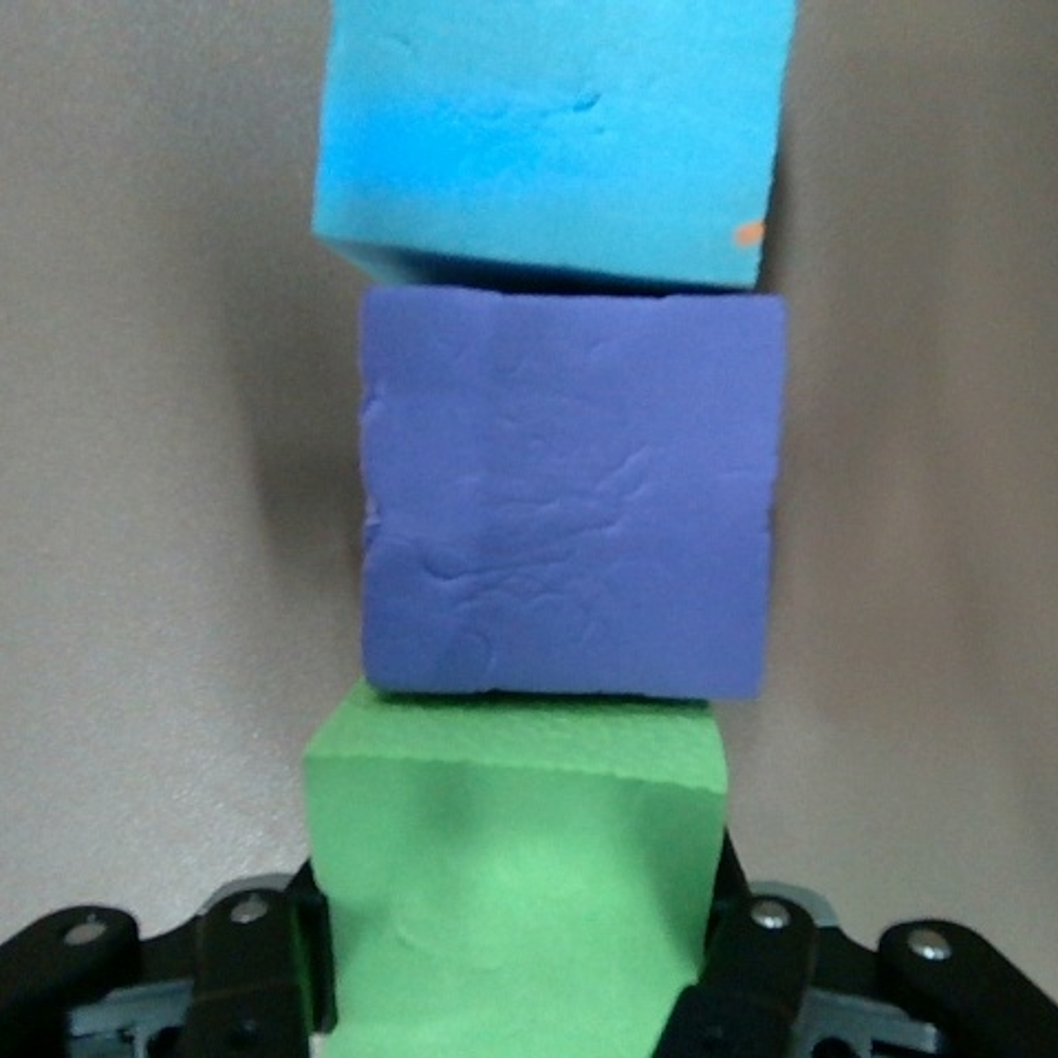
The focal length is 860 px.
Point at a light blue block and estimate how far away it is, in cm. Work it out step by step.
Position in the image: (556, 133)
Opposite edges: (321, 120), (776, 146)
Apparent span = √((776 - 321)² + (146 - 120)²) = 456 px
Physical span ≈ 6.1 cm
Distance from the camera = focal length · physical span / apparent span = 860 · 6.1 / 456 = 11.5 cm
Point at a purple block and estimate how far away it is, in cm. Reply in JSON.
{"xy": [569, 497], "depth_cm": 12.2}
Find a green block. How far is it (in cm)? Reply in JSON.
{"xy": [519, 891], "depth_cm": 12.1}
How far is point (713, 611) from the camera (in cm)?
12.7
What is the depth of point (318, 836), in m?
0.120
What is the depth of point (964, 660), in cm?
20.1
